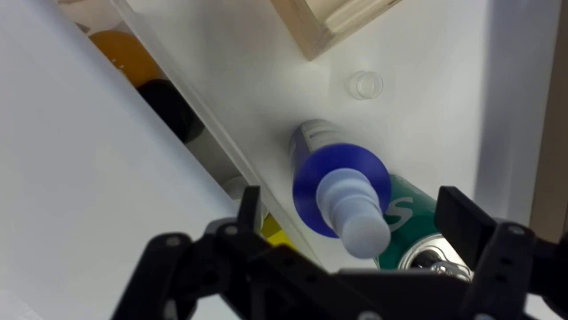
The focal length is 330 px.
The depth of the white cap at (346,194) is 0.135 metres.
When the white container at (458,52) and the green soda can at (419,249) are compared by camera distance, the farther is the white container.
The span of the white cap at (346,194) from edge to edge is 0.022 metres.
